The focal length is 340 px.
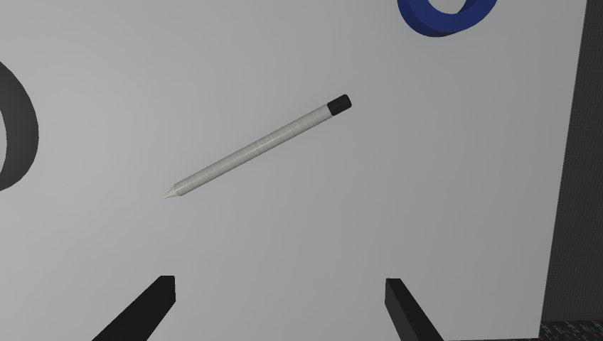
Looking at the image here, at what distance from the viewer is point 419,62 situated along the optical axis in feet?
0.665

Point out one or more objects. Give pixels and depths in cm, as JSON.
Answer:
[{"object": "pen", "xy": [260, 146], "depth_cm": 20.7}]

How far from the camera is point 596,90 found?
0.989 meters

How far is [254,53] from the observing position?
0.203 meters

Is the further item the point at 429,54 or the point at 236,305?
the point at 236,305

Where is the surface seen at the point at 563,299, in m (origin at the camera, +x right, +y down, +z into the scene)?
(0.902, 0.444, 1.157)

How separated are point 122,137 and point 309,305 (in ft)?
0.565

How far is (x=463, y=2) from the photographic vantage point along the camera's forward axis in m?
0.195

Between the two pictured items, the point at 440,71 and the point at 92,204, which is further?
the point at 92,204

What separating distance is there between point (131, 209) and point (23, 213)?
0.247 ft

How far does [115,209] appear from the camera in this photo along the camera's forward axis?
0.748ft

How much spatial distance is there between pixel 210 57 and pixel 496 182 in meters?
0.199

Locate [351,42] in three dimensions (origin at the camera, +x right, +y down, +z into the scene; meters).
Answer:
(0.030, -0.076, 0.201)

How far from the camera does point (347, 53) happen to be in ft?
0.663

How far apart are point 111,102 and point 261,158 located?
99 millimetres

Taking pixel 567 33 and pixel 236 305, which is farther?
pixel 236 305

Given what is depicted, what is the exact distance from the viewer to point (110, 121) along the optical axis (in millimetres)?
214

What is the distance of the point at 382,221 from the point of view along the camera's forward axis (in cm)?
22.8
